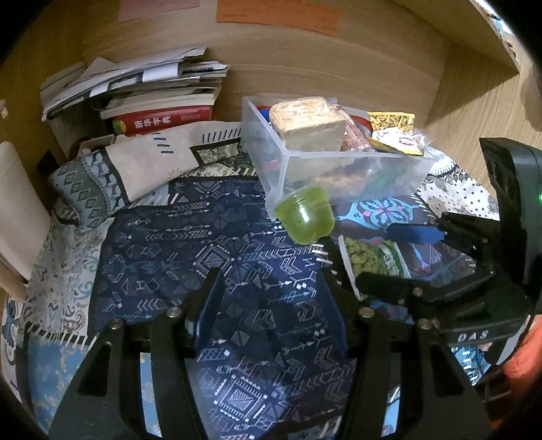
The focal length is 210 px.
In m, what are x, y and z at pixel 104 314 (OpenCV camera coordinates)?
(-0.126, 0.073, 0.108)

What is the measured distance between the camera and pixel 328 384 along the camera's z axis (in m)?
0.100

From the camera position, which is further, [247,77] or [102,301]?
[247,77]

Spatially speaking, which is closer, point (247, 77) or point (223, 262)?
point (223, 262)

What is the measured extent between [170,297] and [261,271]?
7.3 cm

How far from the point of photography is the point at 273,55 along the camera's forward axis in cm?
27.2

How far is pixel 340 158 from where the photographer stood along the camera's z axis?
0.169 meters

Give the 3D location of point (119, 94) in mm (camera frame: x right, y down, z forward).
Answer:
(-209, -173, 191)

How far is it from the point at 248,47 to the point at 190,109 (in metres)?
0.156

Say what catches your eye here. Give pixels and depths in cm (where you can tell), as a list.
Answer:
- wrapped bread block (308, 124): 14.4 cm
- folded cloth (136, 166): 18.7 cm
- green jelly cup (305, 215): 16.4 cm
- green pea packet (368, 259): 15.0 cm
- yellow bag (393, 130): 19.5 cm
- clear plastic bin (342, 173)

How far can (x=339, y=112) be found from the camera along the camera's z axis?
15.0 cm

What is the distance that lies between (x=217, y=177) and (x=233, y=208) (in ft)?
0.179

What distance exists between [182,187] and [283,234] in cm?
12.5

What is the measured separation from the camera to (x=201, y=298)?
0.282 ft

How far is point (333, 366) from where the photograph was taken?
0.109m

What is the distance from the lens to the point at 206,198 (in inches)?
8.42

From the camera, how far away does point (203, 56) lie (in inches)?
9.91

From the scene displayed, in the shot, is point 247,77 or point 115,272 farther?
point 247,77
